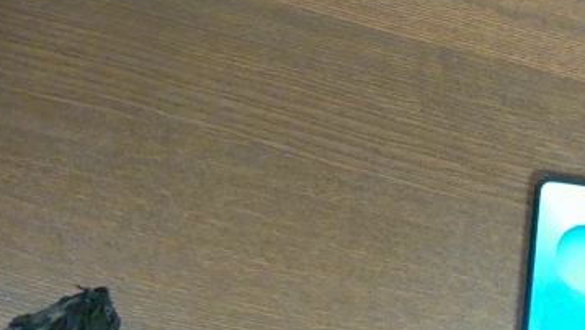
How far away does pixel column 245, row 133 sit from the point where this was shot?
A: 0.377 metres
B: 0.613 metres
A
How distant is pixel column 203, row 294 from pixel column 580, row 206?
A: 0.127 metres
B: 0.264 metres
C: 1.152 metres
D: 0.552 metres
B
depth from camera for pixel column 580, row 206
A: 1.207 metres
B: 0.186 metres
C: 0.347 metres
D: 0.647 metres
C
